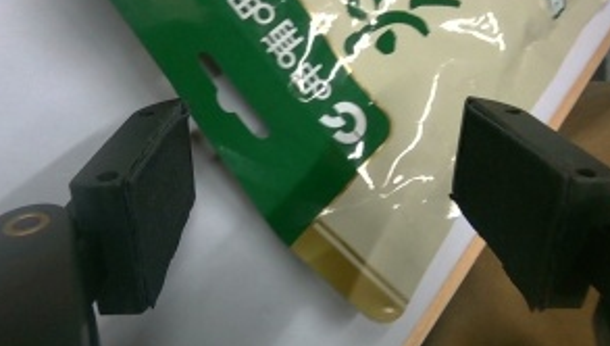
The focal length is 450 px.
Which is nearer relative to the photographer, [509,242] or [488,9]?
[509,242]

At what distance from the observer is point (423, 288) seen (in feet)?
0.423

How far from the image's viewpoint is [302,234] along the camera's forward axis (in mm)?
108

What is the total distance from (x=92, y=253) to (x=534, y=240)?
0.226 ft

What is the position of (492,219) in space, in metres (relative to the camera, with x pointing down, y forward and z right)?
(0.009, 0.086, 0.035)

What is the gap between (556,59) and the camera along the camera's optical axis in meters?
0.169

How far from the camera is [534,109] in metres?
0.163

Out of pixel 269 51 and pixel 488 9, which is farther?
pixel 488 9

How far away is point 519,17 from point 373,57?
6.2 centimetres

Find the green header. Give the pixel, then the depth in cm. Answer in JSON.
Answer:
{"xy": [273, 101], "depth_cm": 11.2}

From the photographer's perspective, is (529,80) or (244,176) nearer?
(244,176)

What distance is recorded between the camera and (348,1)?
126 mm

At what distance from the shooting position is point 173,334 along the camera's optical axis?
9.8 centimetres

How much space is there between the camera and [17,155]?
92 millimetres

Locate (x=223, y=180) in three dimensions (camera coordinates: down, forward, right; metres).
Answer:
(0.002, 0.110, -0.020)

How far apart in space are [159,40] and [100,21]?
0.019 metres

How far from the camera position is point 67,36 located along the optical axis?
0.330ft

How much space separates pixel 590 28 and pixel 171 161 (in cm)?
19.1
